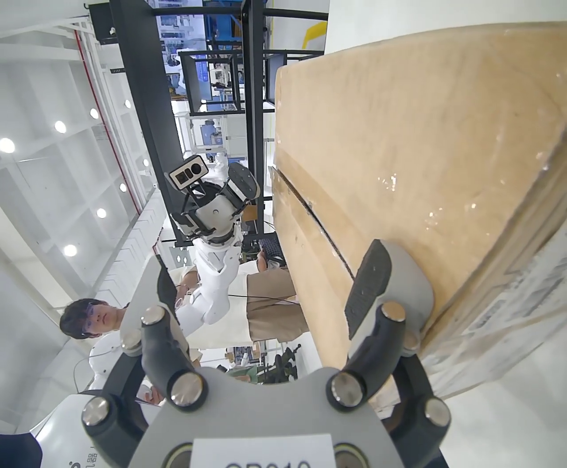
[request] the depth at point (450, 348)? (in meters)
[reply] 0.088 m
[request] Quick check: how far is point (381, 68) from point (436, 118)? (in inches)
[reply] 1.6 in
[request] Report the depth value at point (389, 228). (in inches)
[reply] 3.8 in
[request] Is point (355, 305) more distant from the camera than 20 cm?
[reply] no
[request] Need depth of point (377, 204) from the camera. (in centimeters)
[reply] 10.6 cm
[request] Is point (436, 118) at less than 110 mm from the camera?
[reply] yes
